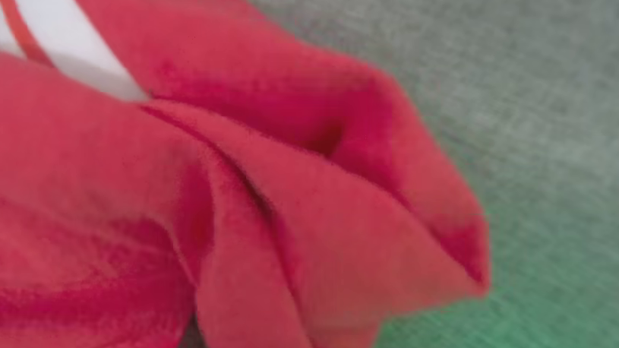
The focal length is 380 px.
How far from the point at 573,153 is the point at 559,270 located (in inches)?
0.80

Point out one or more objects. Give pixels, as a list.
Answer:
- garment (26, 210)

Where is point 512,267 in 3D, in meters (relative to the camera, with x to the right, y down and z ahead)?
(0.036, 0.017, 0.072)

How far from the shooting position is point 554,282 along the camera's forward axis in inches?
2.82

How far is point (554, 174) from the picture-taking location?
0.07m

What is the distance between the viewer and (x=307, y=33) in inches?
2.94

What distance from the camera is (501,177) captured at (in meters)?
0.07

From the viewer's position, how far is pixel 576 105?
69 millimetres

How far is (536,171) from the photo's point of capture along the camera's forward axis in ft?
0.23

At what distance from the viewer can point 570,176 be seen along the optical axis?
0.230ft

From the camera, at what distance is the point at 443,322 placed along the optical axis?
77 millimetres

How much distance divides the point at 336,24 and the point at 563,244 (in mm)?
56

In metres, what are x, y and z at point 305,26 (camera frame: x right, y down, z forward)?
(-0.001, -0.028, 0.075)

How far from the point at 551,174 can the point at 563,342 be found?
0.03m
